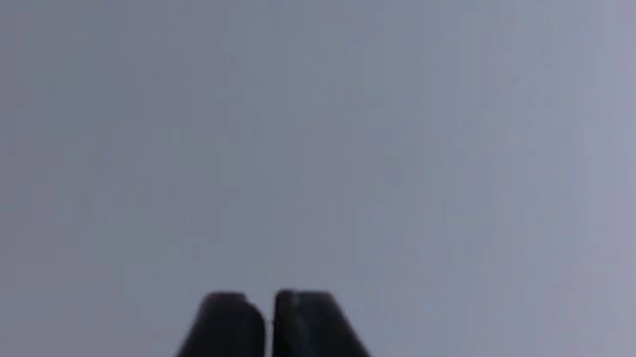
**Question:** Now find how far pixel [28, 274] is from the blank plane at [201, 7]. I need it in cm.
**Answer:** 17.8 centimeters

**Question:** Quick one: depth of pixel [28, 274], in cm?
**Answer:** 60.6 centimeters

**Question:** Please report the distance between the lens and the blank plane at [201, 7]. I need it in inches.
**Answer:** 22.8 inches

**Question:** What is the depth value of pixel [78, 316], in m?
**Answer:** 0.611 meters

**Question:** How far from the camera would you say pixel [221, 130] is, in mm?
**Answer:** 590 millimeters

